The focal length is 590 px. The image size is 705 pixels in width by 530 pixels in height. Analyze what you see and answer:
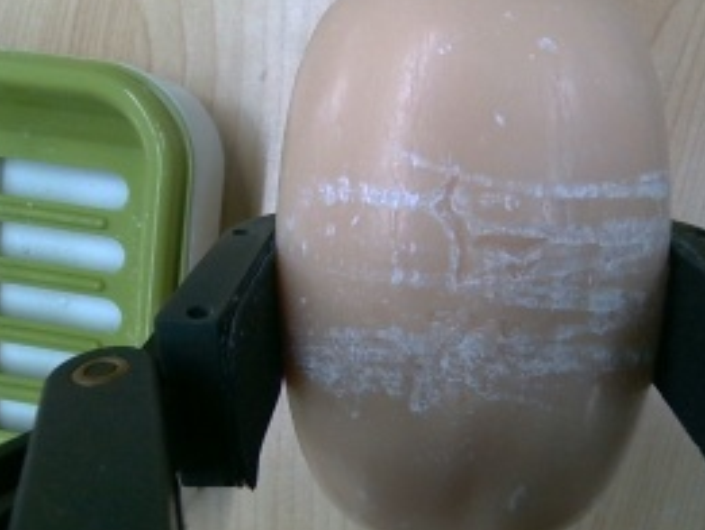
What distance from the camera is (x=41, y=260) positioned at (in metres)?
0.173

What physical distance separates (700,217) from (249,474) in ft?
0.435

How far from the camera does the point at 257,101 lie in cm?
16.2

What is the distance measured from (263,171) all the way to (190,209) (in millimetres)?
32

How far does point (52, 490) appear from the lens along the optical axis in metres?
0.055

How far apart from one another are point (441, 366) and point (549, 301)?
0.015 meters

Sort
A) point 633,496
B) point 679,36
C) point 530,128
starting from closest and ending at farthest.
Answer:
point 530,128 < point 679,36 < point 633,496

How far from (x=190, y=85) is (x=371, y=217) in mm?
114

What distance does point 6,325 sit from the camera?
176mm

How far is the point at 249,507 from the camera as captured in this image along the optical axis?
0.185 m

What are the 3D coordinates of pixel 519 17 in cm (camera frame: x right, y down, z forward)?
(2.0, -3.0, 6.8)

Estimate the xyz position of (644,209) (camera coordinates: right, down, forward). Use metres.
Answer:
(0.036, -0.007, 0.069)

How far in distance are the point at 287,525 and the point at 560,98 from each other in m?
0.160

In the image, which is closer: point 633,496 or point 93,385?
point 93,385

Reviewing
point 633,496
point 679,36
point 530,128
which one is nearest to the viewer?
point 530,128

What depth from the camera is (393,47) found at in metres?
0.069

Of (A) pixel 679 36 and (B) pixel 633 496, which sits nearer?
(A) pixel 679 36

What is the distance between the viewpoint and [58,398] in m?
0.067

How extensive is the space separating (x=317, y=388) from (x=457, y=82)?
0.043 m

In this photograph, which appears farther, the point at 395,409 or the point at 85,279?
the point at 85,279

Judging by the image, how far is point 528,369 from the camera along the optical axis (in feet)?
0.232

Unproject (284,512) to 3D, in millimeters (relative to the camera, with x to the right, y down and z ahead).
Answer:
(-20, 75, 183)

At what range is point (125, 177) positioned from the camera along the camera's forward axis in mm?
163
